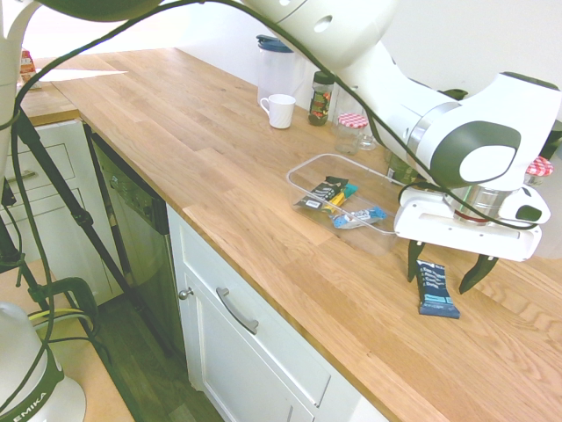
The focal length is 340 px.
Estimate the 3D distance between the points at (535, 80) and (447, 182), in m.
0.141
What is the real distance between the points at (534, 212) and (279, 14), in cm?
41.1
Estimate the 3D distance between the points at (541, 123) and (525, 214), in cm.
12.6
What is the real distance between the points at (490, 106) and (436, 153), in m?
0.076
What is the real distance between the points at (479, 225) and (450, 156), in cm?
18.5
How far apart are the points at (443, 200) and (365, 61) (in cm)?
23.3
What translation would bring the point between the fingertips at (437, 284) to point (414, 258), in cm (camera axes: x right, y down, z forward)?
-5.2, -4.8, -2.8
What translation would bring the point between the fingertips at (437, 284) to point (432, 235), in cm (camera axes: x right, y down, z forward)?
-4.0, -9.0, -7.0
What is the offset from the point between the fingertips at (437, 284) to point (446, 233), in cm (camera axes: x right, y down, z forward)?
-2.3, -9.4, -7.8
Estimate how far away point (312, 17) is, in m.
0.248
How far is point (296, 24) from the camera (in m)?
0.256
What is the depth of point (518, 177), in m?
0.429
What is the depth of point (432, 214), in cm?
50.9
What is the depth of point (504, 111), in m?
0.373
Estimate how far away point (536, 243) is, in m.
0.479
